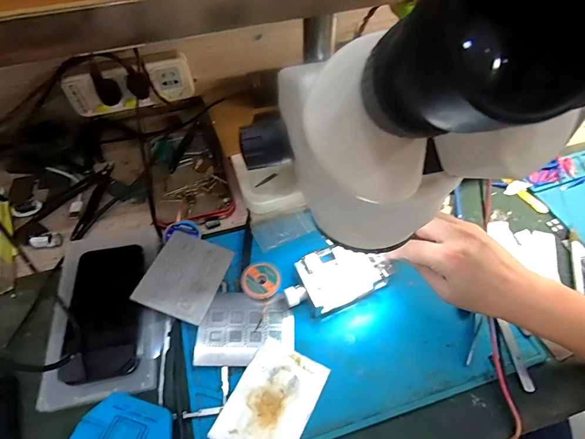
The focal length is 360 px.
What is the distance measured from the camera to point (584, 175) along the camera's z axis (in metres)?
0.48

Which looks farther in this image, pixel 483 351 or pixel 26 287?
pixel 26 287

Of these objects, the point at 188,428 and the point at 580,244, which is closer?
the point at 188,428

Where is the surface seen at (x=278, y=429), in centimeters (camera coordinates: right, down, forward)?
(-1.3, 19.1, 32.9)

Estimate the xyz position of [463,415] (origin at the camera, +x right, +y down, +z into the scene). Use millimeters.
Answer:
(158, 181, 335)

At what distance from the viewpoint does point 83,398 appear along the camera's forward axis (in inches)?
13.34

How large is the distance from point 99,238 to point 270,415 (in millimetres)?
289

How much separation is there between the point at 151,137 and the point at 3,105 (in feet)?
1.04

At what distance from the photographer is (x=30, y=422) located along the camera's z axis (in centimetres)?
33.8

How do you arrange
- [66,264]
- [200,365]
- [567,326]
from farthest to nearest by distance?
[66,264] > [200,365] > [567,326]

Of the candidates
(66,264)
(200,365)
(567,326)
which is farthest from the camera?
(66,264)

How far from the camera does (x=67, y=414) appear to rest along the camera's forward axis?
0.35 meters

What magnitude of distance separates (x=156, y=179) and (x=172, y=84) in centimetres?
16.9

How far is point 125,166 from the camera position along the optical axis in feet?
1.76

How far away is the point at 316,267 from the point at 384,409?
152mm

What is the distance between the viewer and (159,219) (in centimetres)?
47.6

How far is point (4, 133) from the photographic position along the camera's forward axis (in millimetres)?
543

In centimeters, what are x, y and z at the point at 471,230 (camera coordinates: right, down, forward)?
(16.3, 1.0, 33.0)

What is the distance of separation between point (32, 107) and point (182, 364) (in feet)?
1.50

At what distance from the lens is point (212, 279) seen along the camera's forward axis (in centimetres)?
41.7

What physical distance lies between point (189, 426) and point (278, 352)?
104mm

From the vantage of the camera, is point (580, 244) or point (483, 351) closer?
point (483, 351)

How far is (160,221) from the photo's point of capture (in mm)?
473
